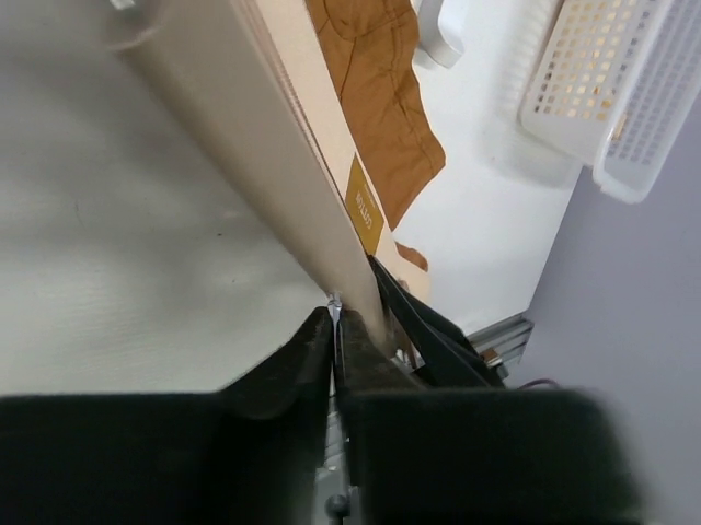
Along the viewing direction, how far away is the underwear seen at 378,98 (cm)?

30.0 cm from the camera.

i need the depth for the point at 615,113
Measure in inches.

Roughly 14.1 in from the viewpoint.

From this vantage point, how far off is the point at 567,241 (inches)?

That's 28.1 in.

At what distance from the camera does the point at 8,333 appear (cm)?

Looks like 20.0 cm.

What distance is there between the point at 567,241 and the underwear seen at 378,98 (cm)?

That's roughly 54.0 cm.

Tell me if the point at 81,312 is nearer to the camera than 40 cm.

Yep.

